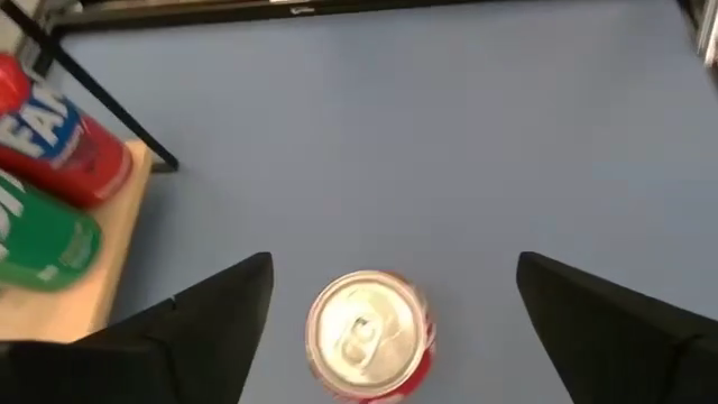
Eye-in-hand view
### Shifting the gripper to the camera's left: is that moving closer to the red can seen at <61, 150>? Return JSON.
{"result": "yes"}

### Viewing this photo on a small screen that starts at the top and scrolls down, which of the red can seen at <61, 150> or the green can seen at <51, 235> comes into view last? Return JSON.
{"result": "the green can"}

